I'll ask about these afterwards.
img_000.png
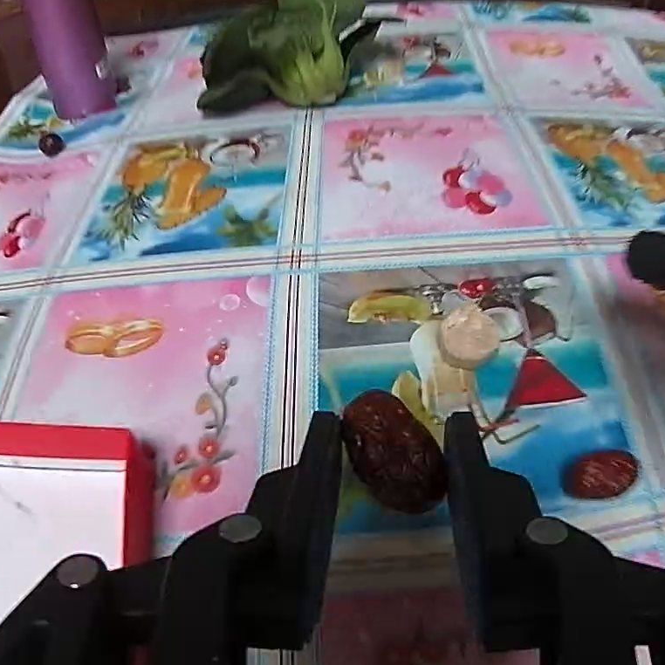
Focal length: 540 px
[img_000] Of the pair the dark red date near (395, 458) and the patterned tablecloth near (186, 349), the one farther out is the patterned tablecloth.
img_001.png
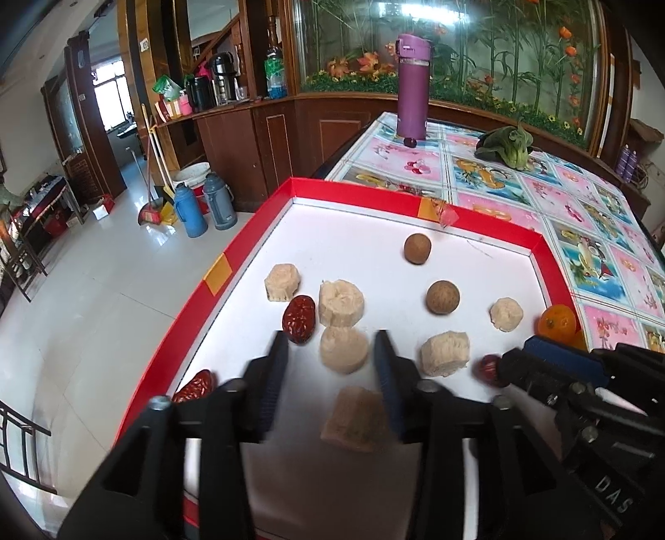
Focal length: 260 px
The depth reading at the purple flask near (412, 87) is 36.7 centimetres.
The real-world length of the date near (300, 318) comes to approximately 2.9 centimetres.
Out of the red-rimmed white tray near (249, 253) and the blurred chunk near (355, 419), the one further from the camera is the red-rimmed white tray.
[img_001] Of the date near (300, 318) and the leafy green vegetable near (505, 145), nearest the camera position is the date.
